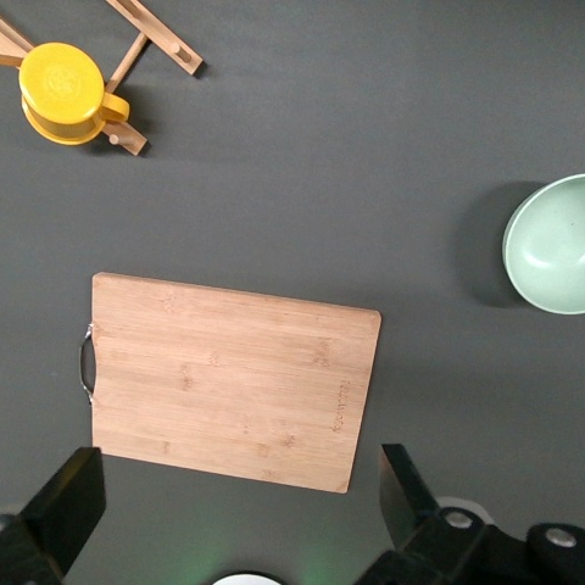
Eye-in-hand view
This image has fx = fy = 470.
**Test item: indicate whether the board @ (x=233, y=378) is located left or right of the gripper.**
Looks like left.

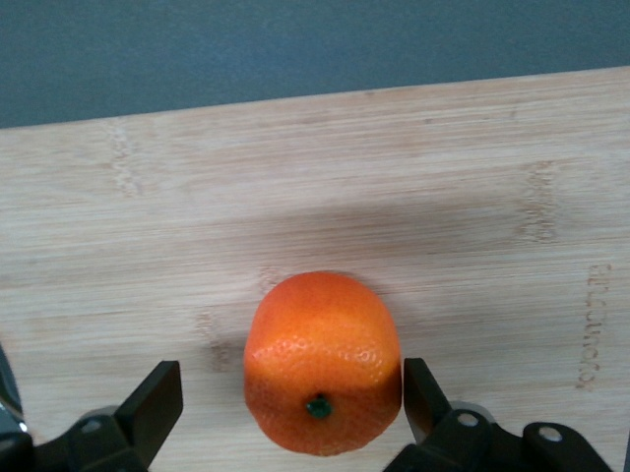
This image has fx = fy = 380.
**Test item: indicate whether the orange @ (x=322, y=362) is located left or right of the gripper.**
Looks like right.

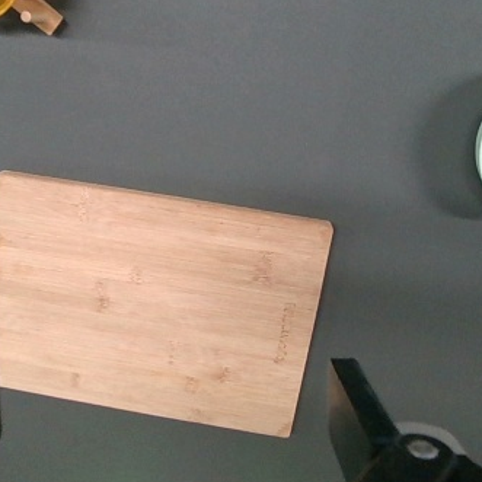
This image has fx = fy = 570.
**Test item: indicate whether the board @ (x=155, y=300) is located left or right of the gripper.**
Looks like left.

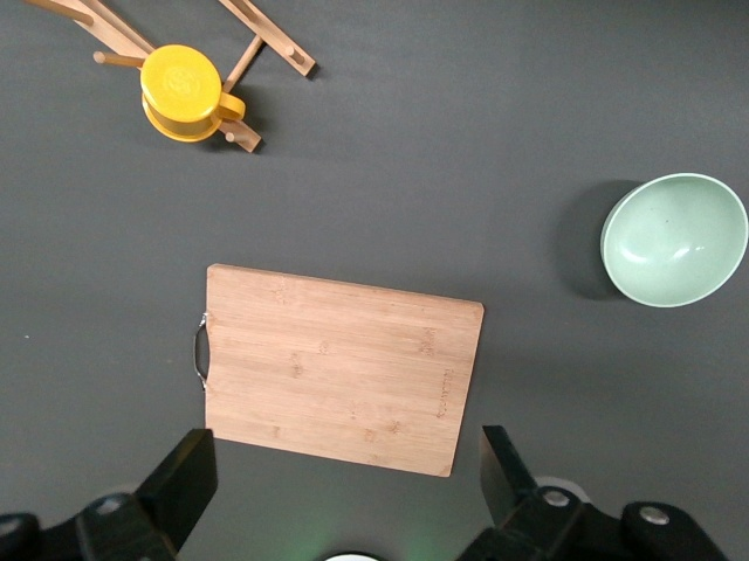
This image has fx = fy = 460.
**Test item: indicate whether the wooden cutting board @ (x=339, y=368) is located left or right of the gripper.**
Looks like left.

